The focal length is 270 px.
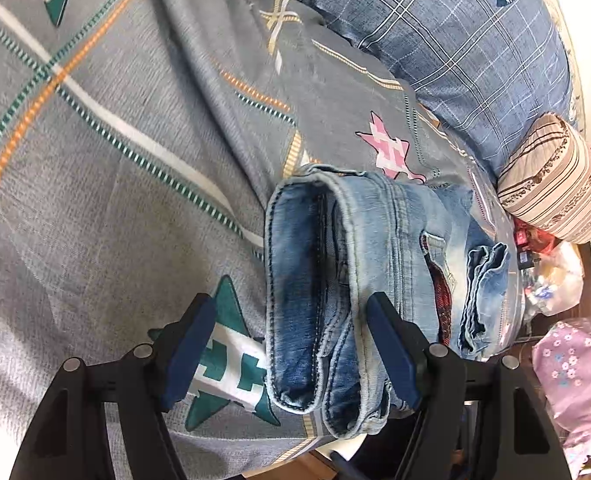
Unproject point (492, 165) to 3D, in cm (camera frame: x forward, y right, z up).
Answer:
(58.5, 55.6, 20.0)

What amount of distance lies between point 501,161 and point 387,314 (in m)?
0.76

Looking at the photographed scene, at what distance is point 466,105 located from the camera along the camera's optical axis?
0.45 metres

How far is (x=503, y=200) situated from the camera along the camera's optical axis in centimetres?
58.4

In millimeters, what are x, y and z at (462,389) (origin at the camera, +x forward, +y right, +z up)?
(58, 48, -44)

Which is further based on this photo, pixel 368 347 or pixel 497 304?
pixel 497 304

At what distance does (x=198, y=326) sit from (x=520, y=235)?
0.95 meters

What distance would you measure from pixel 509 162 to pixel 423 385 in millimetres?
779

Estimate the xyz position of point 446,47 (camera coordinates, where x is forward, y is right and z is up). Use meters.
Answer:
(0.349, 0.288, 0.358)

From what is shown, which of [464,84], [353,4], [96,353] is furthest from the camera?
[464,84]

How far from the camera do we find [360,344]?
0.12 meters

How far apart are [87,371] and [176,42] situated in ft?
0.74

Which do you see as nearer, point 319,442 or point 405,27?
point 319,442

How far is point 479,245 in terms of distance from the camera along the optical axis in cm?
31.8

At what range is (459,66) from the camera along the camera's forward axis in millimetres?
379

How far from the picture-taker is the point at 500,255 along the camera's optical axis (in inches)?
12.08

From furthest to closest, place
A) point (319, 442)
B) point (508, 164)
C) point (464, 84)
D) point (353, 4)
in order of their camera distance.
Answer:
point (508, 164), point (464, 84), point (353, 4), point (319, 442)

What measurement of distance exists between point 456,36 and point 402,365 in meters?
0.56

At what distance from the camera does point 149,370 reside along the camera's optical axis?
0.07 metres

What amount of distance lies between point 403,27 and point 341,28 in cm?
11.2

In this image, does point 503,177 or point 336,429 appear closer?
point 336,429

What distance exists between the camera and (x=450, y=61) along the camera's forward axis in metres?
0.37

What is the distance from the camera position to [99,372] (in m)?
0.07
